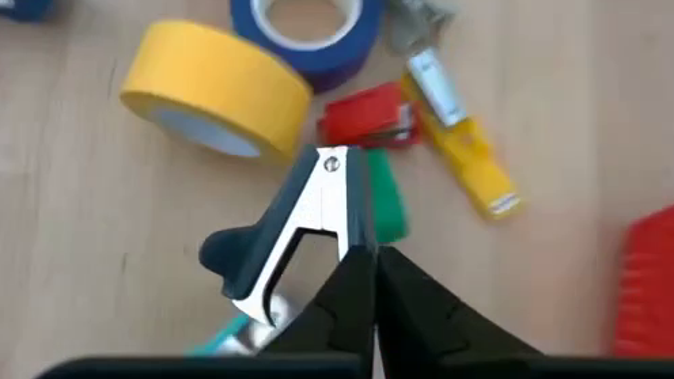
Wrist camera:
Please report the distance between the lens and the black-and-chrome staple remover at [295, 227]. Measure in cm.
roughly 12.4cm
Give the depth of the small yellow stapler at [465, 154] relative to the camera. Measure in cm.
roughly 18.5cm
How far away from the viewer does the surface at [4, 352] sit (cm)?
roughly 16.4cm
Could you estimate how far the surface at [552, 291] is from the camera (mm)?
roughly 187mm
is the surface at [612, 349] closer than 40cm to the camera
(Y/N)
Y
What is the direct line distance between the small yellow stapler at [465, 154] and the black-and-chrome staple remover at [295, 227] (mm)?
roughly 94mm
